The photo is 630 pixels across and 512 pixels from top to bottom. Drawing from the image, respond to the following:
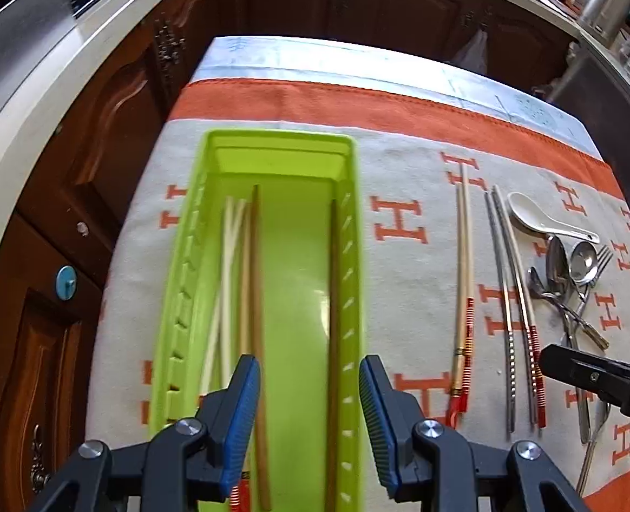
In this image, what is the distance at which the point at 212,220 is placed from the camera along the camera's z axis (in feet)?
0.826

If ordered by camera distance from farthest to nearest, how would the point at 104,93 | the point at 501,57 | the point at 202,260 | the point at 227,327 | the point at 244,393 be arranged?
the point at 501,57
the point at 104,93
the point at 202,260
the point at 227,327
the point at 244,393

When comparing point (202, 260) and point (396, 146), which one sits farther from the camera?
point (396, 146)

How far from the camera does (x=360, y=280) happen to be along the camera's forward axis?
0.195 m

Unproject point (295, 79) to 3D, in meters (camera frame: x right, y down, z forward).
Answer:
(-0.022, -0.208, 0.353)

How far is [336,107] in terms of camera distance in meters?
0.332

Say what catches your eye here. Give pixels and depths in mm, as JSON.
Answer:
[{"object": "lime green tray", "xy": [356, 294], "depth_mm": 198}]

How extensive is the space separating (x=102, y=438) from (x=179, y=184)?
21.3 centimetres

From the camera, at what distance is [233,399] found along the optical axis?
0.090m

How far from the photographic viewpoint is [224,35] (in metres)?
0.790

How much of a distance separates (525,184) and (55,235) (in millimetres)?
512

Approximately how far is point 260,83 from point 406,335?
0.991 ft

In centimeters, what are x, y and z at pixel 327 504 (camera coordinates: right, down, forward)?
(0.9, 15.7, 16.9)

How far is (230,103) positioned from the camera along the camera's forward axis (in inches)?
12.53

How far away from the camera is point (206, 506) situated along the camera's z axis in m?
0.161

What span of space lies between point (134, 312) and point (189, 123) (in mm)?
195

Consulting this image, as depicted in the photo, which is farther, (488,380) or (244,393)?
(488,380)

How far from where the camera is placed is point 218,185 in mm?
267
